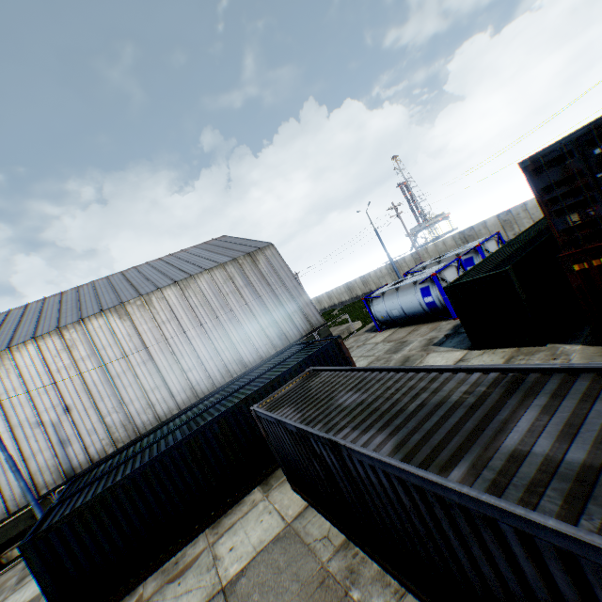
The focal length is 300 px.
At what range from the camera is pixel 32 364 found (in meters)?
20.4

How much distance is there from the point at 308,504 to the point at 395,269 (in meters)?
24.5

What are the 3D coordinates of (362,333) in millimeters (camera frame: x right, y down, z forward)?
(5360, 2823, 26188)

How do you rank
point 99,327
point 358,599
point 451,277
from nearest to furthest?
point 358,599 < point 451,277 < point 99,327

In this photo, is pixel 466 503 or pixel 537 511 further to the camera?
pixel 466 503

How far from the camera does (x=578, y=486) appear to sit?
105 inches

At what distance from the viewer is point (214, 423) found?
10.9 meters

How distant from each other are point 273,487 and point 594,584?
9.83 meters

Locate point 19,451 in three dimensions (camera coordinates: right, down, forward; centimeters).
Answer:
(-1723, 917, 1841)

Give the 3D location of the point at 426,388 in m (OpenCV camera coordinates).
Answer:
(2.33, 1.63, 5.59)

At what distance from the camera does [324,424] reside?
6.27 m

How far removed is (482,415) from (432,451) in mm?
883

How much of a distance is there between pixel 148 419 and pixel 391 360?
1722 centimetres

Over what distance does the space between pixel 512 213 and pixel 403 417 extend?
3065cm

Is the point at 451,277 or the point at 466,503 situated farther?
the point at 451,277

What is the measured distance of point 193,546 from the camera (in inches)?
377

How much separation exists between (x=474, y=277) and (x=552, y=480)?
10.7 metres

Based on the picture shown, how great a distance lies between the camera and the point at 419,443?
4.24 metres

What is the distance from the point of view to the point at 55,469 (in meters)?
18.7

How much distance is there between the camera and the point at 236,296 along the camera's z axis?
2703 centimetres

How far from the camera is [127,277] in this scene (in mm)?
31250

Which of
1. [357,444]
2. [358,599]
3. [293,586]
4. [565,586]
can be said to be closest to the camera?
[565,586]

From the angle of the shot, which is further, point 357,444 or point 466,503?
point 357,444
